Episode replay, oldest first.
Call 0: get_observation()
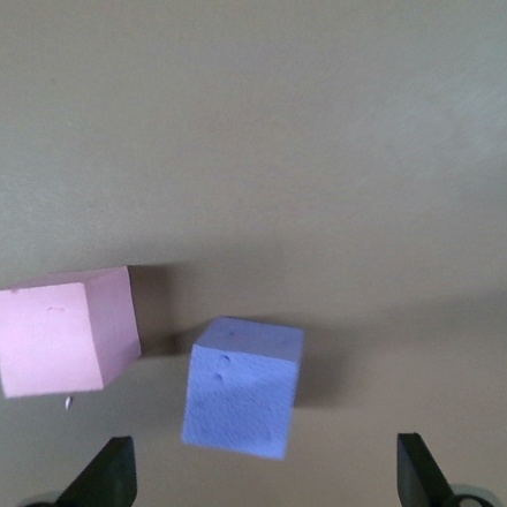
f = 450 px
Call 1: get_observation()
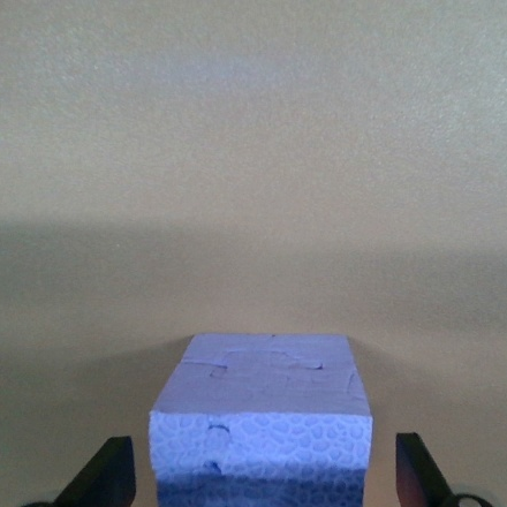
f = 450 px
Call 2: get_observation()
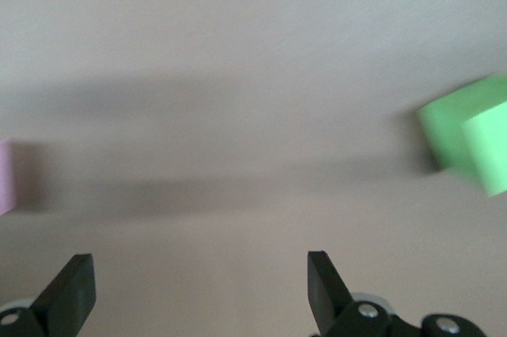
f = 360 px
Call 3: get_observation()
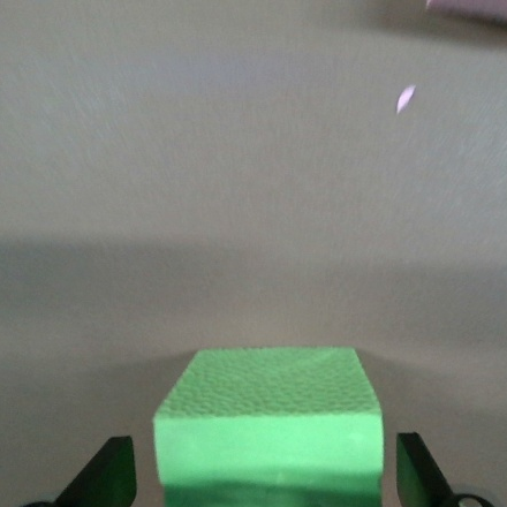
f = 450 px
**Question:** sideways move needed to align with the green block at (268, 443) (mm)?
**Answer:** 3 mm to the right

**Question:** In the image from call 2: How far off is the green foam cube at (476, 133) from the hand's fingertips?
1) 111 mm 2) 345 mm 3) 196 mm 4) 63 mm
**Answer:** 3

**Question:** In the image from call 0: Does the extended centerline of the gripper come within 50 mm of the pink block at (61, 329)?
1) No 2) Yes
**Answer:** 1

